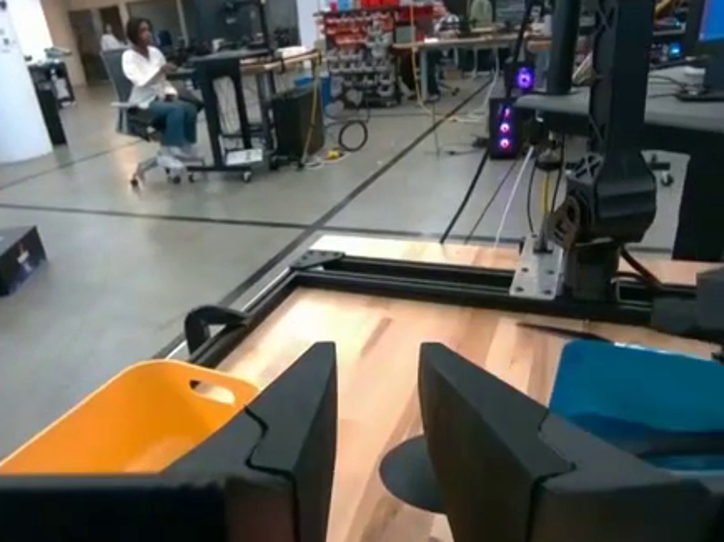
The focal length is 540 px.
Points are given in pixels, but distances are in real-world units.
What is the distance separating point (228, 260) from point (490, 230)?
4.790 ft

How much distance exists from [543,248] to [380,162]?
12.561 feet

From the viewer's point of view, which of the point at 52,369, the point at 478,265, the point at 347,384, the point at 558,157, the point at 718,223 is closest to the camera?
the point at 347,384

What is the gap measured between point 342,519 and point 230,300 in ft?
7.29

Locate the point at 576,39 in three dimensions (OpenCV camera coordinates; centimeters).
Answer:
(41.4, -45.1, 106.6)

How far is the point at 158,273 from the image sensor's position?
285.4cm

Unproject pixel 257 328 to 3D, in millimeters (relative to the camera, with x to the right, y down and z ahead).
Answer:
(-128, 70, 648)

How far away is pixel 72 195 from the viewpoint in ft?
14.10

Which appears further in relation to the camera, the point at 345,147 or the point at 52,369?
the point at 345,147

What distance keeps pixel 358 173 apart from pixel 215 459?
4.21 meters

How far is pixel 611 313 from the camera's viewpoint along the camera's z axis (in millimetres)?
602

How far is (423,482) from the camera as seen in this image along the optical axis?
1.377 ft

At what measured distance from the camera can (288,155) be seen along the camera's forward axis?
4.58m

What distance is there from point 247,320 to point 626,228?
0.42 m

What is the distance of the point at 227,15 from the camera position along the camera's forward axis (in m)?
3.85

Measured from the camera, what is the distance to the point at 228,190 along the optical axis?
4.07 metres

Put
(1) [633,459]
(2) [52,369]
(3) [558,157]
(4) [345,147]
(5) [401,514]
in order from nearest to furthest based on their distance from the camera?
(1) [633,459]
(5) [401,514]
(3) [558,157]
(2) [52,369]
(4) [345,147]

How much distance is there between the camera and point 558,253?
71.0 centimetres

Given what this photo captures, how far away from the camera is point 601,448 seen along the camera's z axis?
0.07 metres

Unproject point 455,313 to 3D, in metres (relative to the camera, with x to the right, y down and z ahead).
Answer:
(0.109, 0.050, 0.648)

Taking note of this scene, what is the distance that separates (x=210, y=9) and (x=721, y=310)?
417.5 cm

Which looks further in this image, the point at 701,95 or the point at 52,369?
the point at 52,369

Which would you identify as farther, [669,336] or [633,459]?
[669,336]
